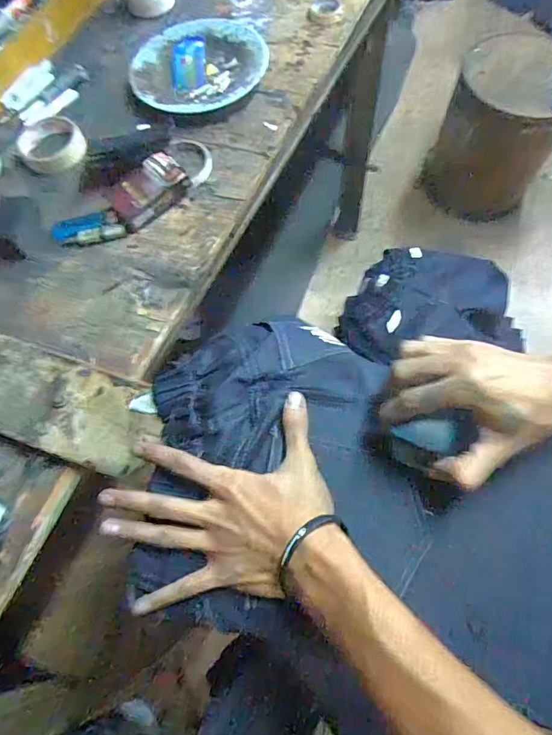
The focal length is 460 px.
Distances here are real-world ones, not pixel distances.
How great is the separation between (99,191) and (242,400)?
1.152 feet

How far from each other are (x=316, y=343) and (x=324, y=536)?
19.3 centimetres

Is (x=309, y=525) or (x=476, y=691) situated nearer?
(x=476, y=691)

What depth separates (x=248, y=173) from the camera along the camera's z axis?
59.6cm

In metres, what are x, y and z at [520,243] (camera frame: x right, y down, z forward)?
(1.005, -0.510, 1.879)

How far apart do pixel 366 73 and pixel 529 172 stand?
68.9cm

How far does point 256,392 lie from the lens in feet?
1.346

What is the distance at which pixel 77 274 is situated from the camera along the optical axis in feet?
1.789

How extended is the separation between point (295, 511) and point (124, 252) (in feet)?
1.243

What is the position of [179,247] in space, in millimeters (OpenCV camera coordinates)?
(-115, -144, 548)

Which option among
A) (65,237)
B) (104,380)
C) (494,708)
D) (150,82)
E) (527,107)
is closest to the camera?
(494,708)

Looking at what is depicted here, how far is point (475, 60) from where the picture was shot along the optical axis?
1259mm

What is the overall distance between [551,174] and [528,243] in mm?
286

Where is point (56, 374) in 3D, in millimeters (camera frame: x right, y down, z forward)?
(-218, 7, 455)

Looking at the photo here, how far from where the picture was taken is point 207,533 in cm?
35.5

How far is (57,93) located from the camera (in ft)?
2.159

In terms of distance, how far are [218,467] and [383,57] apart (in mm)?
1798

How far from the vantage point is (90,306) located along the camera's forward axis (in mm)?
524

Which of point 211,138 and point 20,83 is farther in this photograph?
point 20,83

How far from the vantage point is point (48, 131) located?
2.060 ft

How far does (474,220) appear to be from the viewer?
5.914ft

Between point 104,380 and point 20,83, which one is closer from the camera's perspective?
point 104,380

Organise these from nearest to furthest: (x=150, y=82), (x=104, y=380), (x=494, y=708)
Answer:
(x=494, y=708)
(x=104, y=380)
(x=150, y=82)
